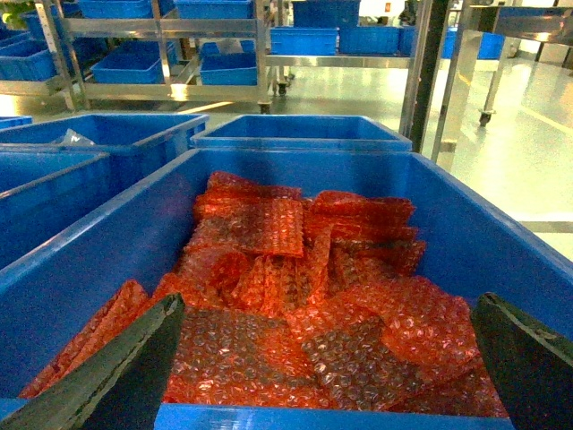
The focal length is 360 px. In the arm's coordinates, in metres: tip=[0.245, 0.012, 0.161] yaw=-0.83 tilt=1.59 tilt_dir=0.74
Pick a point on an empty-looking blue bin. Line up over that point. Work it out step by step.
Empty-looking blue bin: at (52, 187)
Spot straight below the gripper: (316, 422)
Gap right in the image ≈ -0.295 m
Gap up in the image ≈ 0.304 m
Image right, in the arm's axes = (cos(yaw), sin(yaw)) = (cos(-0.83), sin(-0.83)) = (0.675, -0.738)
Image up, in the arm's axes = (-sin(yaw), cos(yaw)) = (0.738, 0.675)
Move = gap right × image right + gap up × image up = -0.295 × (0.675, -0.738) + 0.304 × (0.738, 0.675) = (0.025, 0.423) m
New position = tip + move = (0.245, 0.012) + (0.025, 0.423) = (0.270, 0.435) m
Length of the move = √(0.025² + 0.423²) = 0.424 m
Lined up to begin with (within 0.02 m)? 0.424 ≥ 0.02, so no
